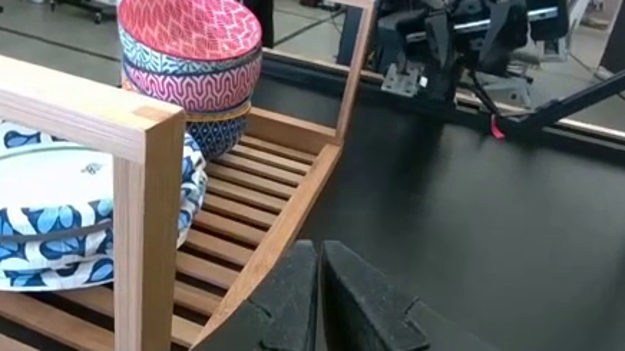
So which is further, the spot at pixel (430, 245) or the spot at pixel (65, 287)?
[A] the spot at pixel (430, 245)
[B] the spot at pixel (65, 287)
Answer:
A
Kindly provide the distance between the spot at pixel (134, 218) and the spot at pixel (62, 178).
[A] 23.9 cm
[B] 13.8 cm
[C] 8.0 cm
[D] 41.3 cm
Answer:
A
Tell me whether the spot at pixel (134, 218) is closer to the camera than the spot at pixel (62, 178).
[A] Yes
[B] No
Answer:
A
how far apart the spot at pixel (503, 135) and the spot at pixel (65, 287)
[A] 60.5 cm
[B] 132.3 cm
Answer:
A
What's the extra depth of the spot at pixel (503, 135) beyond the spot at pixel (513, 277)?
[A] 15.5 cm
[B] 29.9 cm
[C] 111.1 cm
[D] 57.6 cm
Answer:
B
So how far away from us is the spot at pixel (561, 272) in this picture?
[A] 18.8 cm
[B] 38.7 cm
Answer:
B
Give an estimate of the distance between the spot at pixel (513, 277) and the spot at pixel (430, 245).
[A] 6.5 cm
[B] 3.1 cm
Answer:
A
